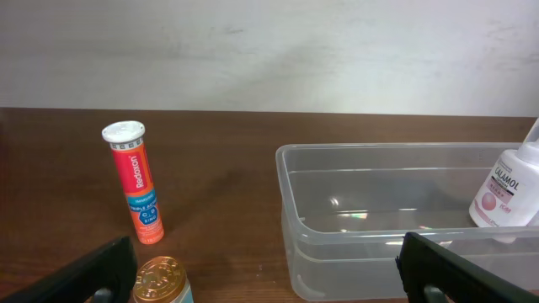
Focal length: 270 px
Is the gold-lidded jar at pixel (x=162, y=284) leftward or rightward of the gripper? Reply in plain English.
Left for the gold-lidded jar at pixel (x=162, y=284).
With respect to the gripper, is the bottle at pixel (x=504, y=206) located on the left or on the right? Reply in plain English.
I'd say right.
Sideways distance, fingertips to the container at pixel (x=367, y=193)? Reply in plain English.
Around 4.8 in to the right.
Determine the vertical component, in the gripper camera image, of the gold-lidded jar at pixel (x=162, y=284)'s offset from the gripper's pointing line. Reply in plain English.
Estimate: 4.3 in down.
